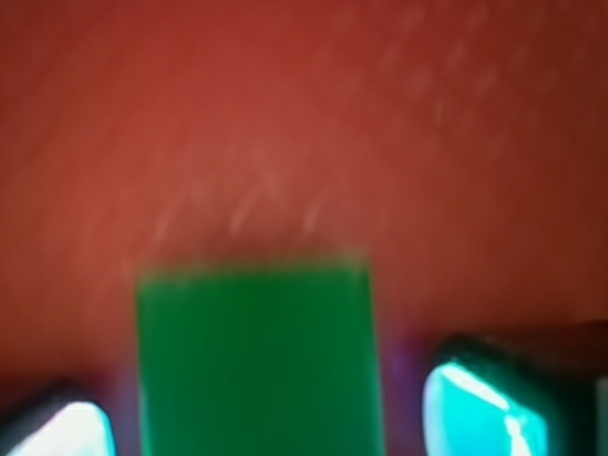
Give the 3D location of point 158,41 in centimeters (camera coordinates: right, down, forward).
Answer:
(-3.0, -3.9, 8.8)

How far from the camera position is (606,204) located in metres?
0.096

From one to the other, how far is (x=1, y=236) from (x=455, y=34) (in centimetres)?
10.6

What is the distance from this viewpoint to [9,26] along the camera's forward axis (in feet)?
0.275

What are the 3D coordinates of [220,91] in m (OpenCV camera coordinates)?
(-0.017, -0.028, 0.088)

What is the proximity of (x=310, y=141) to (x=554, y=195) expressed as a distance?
0.178 feet

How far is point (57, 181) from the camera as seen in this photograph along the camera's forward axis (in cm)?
8.2

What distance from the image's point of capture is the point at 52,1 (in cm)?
8.6

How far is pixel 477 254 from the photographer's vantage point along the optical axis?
0.298ft

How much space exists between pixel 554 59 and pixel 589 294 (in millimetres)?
53

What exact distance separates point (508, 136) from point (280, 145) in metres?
0.049

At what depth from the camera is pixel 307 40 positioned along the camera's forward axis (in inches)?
3.60

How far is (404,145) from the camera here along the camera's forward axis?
92mm

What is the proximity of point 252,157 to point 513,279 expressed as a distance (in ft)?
0.198

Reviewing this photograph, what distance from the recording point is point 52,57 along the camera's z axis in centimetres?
8.5

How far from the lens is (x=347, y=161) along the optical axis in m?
0.090

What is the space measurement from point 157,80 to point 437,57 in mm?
60

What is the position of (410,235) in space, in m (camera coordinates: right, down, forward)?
(0.022, 0.002, 0.090)
